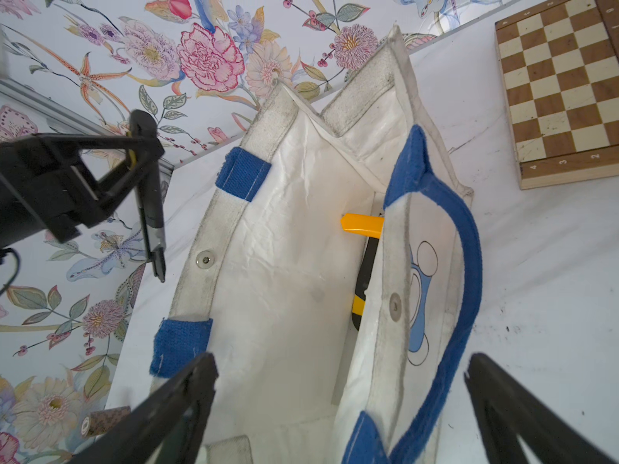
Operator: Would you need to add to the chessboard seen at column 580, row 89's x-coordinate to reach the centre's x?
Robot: no
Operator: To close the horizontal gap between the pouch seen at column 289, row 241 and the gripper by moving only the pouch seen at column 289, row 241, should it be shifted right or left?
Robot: right
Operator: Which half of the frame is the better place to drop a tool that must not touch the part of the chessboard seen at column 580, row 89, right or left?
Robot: left
